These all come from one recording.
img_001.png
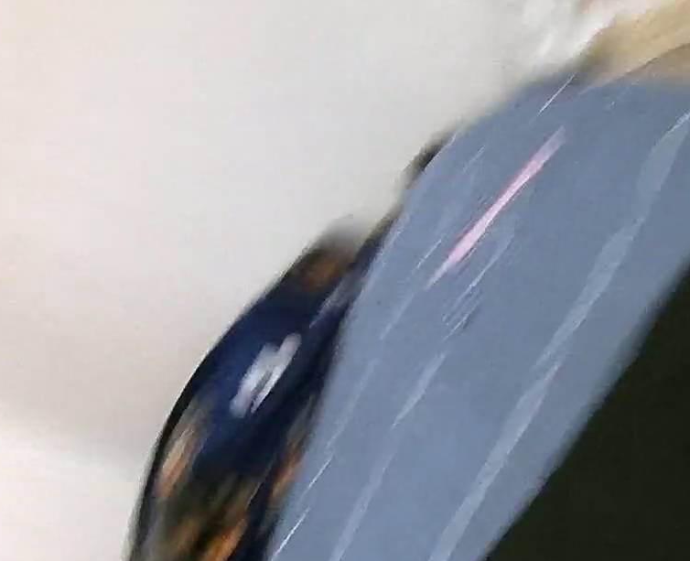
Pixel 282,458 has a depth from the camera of 59.9 centimetres.
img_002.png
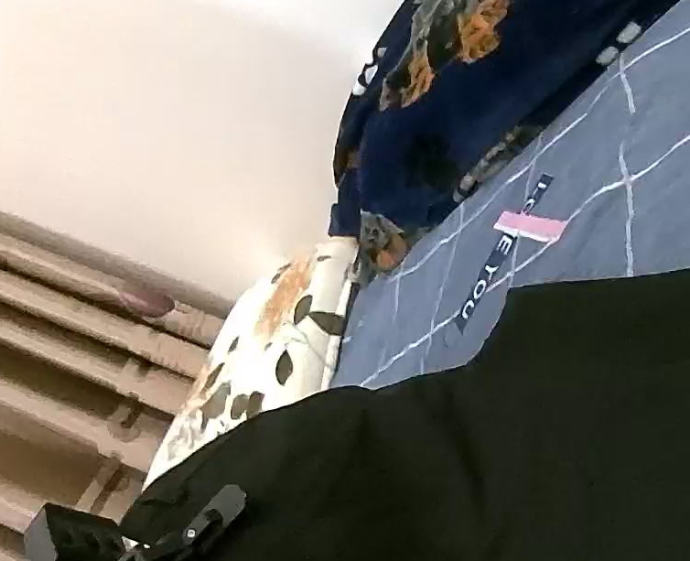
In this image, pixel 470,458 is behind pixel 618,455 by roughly 9.8 centimetres.
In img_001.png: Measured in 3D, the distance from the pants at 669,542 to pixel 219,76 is 71.5 centimetres.
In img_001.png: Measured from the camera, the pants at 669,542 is 16.0 centimetres away.
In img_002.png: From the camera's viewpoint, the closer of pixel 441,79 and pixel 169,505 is pixel 169,505.
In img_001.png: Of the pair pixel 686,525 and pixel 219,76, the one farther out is pixel 219,76.
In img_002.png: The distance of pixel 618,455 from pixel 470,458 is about 11.0 centimetres.
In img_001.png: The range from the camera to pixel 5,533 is 71.0 centimetres.
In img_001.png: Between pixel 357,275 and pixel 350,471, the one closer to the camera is pixel 350,471.
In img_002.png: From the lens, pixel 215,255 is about 120.3 centimetres away.
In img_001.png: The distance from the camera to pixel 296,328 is 68.5 centimetres.
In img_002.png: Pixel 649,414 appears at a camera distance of 19.4 centimetres.
